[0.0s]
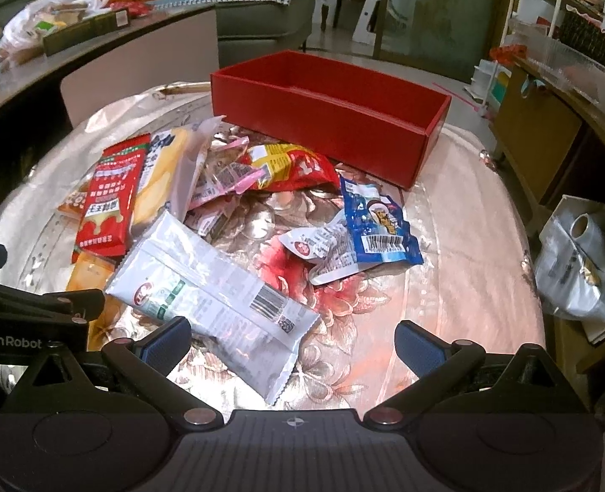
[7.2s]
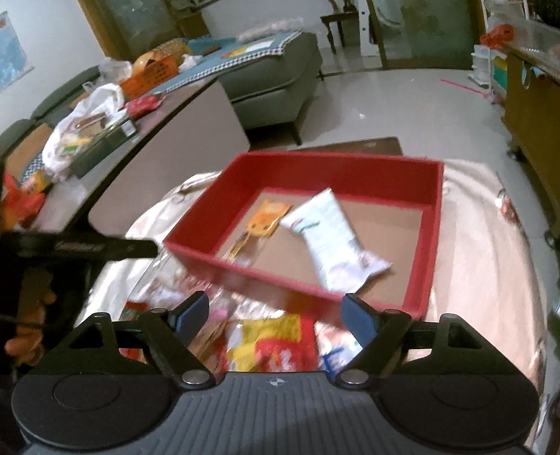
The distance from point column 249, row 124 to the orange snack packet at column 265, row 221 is 72cm.
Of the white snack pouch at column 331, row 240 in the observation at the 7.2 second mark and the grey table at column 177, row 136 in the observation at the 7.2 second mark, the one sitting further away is the grey table.
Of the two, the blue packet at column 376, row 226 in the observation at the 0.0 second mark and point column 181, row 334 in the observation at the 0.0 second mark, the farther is the blue packet at column 376, row 226 in the observation at the 0.0 second mark.
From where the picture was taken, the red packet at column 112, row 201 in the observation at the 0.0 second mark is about 24cm away.
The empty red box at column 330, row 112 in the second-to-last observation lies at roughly 31cm from the camera.
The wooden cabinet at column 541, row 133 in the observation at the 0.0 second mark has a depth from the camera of 56cm.
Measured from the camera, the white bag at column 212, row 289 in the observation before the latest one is 20cm away.
